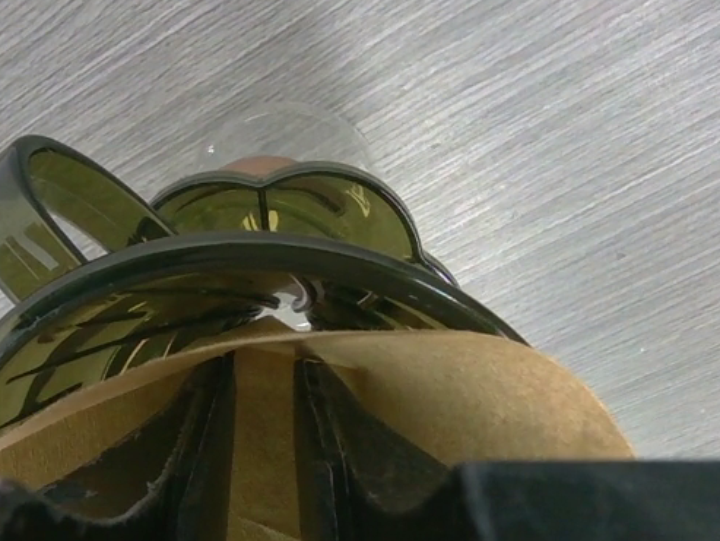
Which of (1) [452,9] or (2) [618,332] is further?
(2) [618,332]

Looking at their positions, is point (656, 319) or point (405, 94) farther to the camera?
point (656, 319)

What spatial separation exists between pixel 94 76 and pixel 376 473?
251 millimetres

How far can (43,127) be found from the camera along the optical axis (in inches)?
10.80

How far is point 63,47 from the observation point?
26.2cm

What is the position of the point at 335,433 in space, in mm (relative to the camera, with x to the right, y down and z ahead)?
(-4, 24, 92)

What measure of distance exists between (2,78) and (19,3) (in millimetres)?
33

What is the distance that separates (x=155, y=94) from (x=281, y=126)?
5.7 cm

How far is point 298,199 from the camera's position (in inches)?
6.02

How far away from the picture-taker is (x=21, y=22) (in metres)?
0.258

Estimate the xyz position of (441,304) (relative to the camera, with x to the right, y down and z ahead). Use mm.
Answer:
(15, 7, 126)

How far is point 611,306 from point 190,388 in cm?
25.4

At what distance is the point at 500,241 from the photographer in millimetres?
302

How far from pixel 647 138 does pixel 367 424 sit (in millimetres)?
239

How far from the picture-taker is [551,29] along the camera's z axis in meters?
0.269

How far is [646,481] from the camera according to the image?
0.036 metres

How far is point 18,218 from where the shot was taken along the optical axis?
0.087 metres

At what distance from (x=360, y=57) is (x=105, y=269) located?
20.0cm

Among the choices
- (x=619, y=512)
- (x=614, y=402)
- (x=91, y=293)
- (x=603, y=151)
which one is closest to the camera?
(x=619, y=512)

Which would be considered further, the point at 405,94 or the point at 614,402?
the point at 614,402

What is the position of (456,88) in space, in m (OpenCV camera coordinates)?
(0.040, -0.077, 0.276)

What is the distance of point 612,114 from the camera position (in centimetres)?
28.3

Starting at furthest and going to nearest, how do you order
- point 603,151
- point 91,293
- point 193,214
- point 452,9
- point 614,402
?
1. point 614,402
2. point 603,151
3. point 452,9
4. point 193,214
5. point 91,293
